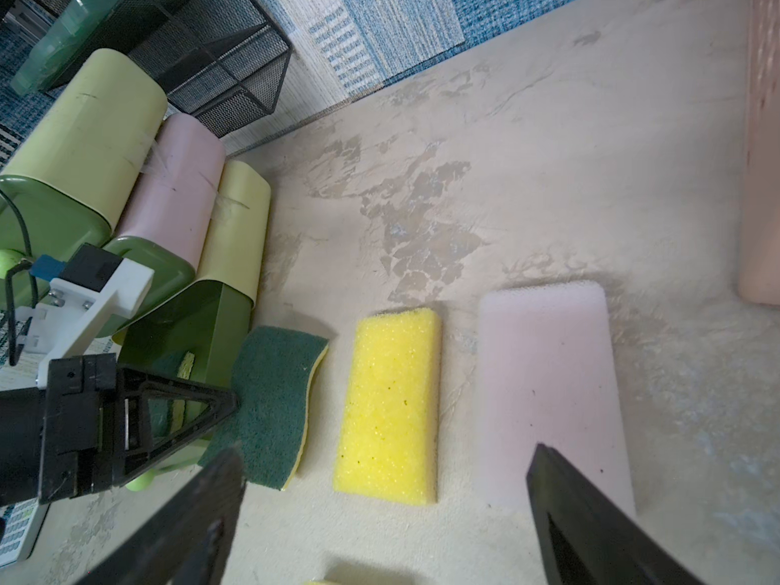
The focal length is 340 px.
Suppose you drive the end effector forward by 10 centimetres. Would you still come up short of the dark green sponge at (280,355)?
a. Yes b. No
a.
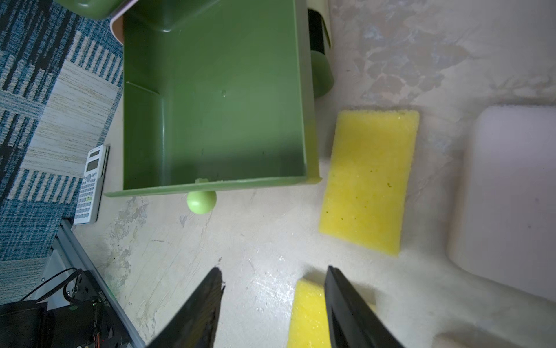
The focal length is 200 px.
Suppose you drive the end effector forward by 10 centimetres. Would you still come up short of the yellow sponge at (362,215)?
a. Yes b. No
b.
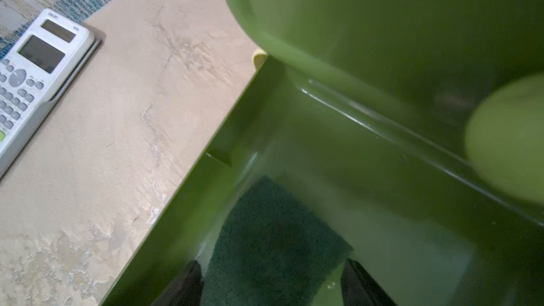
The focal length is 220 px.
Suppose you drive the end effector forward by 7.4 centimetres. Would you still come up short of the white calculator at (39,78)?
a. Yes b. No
a.
